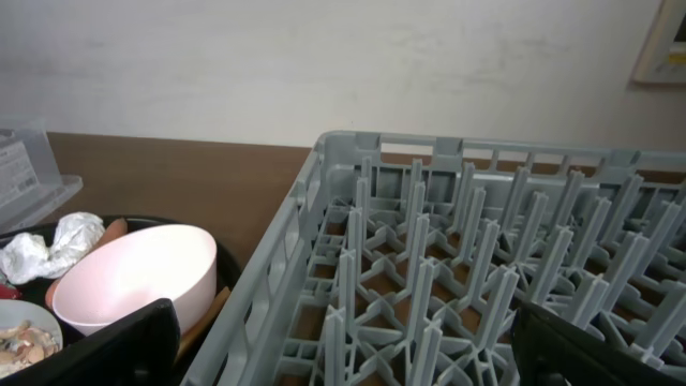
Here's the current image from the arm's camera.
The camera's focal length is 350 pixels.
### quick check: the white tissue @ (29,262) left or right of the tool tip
Measured against the claw, the white tissue @ (29,262) lies left.

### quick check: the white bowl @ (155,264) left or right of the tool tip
Measured against the claw, the white bowl @ (155,264) lies left.

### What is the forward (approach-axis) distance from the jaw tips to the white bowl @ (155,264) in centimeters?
The fingertips would draw level with the white bowl @ (155,264) after a forward move of 19.7 cm.

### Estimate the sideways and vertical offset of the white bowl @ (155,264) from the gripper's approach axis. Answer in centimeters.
To line the gripper up with the white bowl @ (155,264) in its own frame, it should move 17.6 cm to the left and 12.7 cm down.

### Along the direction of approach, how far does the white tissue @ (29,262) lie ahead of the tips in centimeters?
Looking down the gripper's axis, the fingertips are behind the white tissue @ (29,262) by 20.1 cm.

